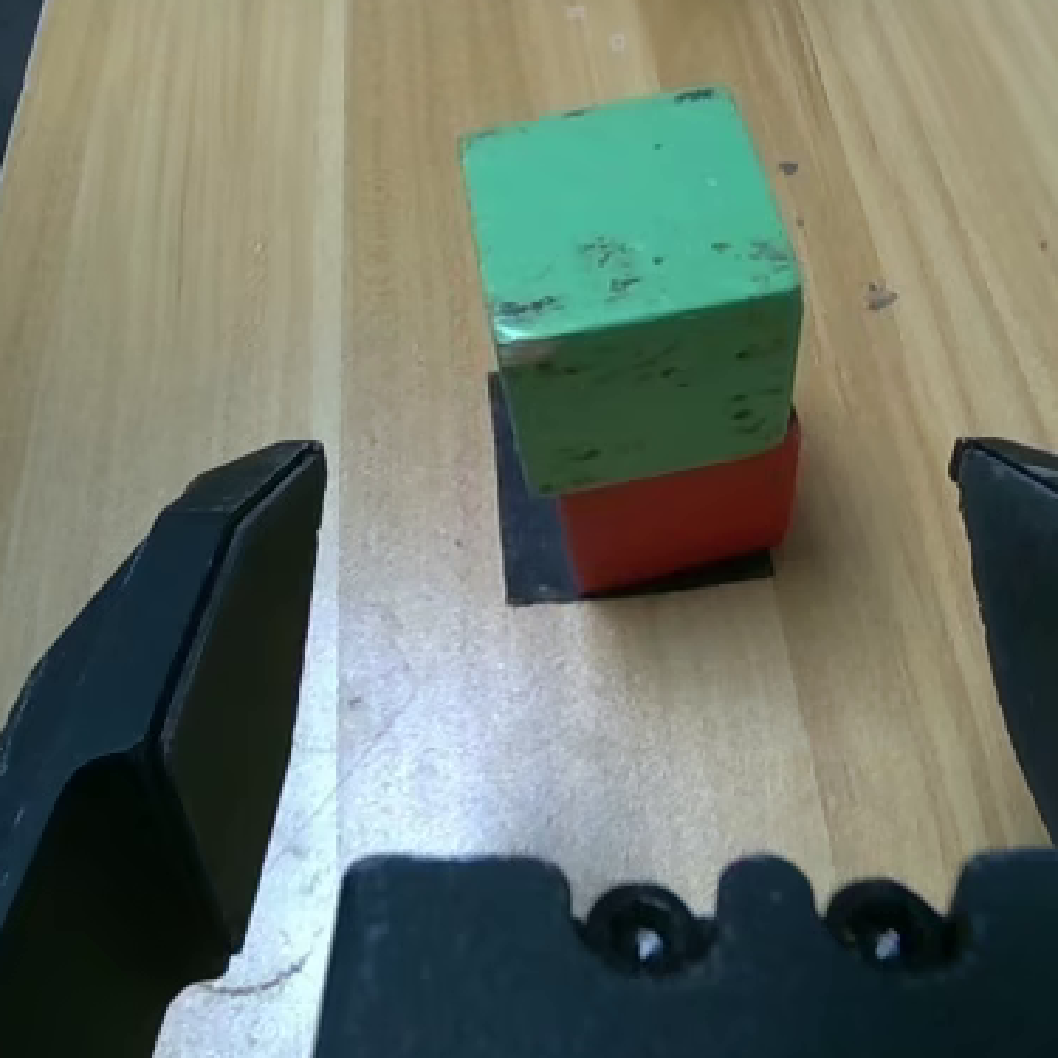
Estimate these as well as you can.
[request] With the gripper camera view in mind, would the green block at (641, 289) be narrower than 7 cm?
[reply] yep
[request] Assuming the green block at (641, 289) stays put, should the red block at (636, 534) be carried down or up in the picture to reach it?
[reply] up
